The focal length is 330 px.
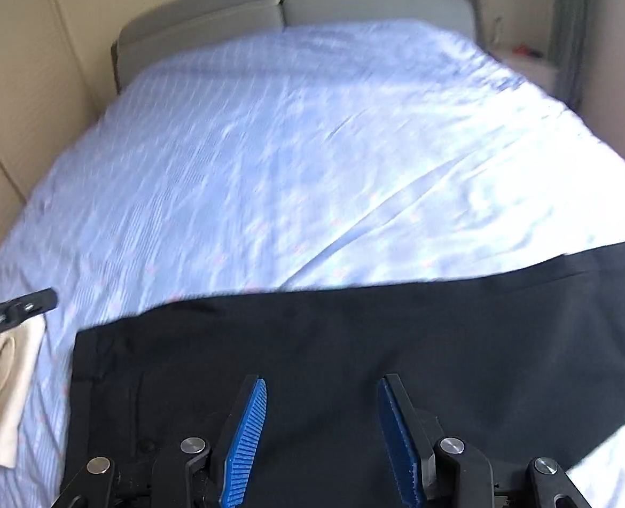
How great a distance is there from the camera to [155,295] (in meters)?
0.380

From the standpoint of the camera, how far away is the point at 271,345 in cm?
30.8

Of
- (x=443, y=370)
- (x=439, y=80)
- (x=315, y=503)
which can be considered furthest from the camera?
(x=439, y=80)

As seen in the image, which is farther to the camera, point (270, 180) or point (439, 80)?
point (439, 80)

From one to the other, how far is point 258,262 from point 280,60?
905 mm

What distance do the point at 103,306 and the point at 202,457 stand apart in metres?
0.412

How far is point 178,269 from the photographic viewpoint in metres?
0.402

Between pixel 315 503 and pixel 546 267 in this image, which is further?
pixel 546 267

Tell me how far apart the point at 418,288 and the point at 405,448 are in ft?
0.905

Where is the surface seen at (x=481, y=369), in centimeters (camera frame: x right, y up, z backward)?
(15.7, -10.4, -26.2)

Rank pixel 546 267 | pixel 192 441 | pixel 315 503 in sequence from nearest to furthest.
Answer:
pixel 192 441, pixel 315 503, pixel 546 267

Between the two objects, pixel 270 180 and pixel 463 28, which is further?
pixel 463 28

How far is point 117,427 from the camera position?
26.5 cm

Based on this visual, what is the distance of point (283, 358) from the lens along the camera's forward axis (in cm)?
29.8

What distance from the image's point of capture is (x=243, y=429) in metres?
0.080

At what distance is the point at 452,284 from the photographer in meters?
0.331

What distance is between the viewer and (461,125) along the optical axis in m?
0.571

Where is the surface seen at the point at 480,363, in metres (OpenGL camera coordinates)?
(0.158, -0.099, -0.266)

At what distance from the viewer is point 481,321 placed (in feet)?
0.967

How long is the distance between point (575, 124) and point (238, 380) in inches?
36.95

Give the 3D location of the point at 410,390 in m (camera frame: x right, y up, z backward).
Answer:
(0.086, -0.118, -0.261)

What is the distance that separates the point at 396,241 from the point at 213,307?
0.223 meters

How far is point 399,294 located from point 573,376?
0.212 m
